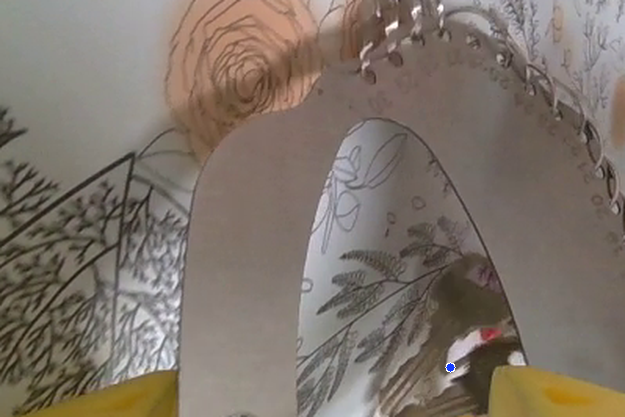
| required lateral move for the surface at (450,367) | right |
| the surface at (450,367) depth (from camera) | 18.9 centimetres |
